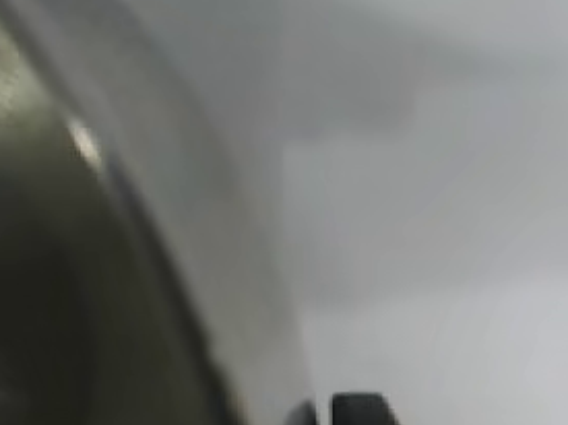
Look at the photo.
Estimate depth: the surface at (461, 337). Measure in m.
About 0.210 m.

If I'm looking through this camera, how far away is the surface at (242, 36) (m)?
Depth: 0.217 m.

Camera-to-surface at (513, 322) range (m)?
The camera is 0.207 m from the surface at (513, 322).

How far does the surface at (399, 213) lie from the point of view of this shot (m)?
Depth: 0.211 m.

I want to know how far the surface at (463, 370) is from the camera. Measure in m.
Its depth is about 0.211 m.

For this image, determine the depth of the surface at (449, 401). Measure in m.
It's about 0.212 m away.

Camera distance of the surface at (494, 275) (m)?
Depth: 0.207 m.

